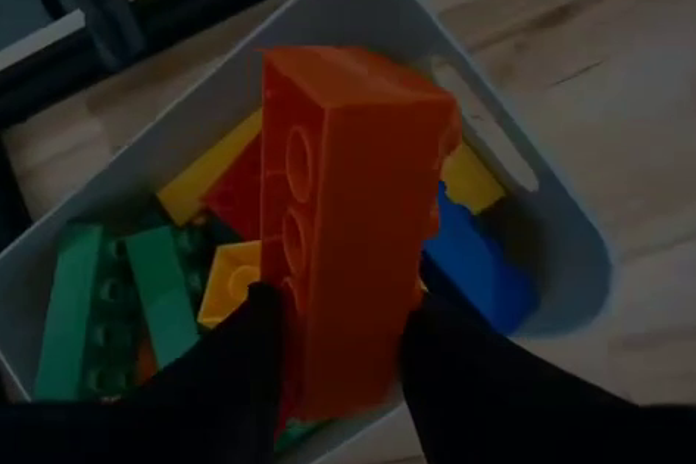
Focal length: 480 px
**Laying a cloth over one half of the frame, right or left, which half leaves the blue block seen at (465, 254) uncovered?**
left

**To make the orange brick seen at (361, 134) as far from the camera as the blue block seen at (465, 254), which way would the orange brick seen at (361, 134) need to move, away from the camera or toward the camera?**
away from the camera

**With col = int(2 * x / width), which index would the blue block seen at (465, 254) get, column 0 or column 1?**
column 1

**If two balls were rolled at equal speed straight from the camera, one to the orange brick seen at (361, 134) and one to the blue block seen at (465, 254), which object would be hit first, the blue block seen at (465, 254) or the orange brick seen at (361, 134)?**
the orange brick

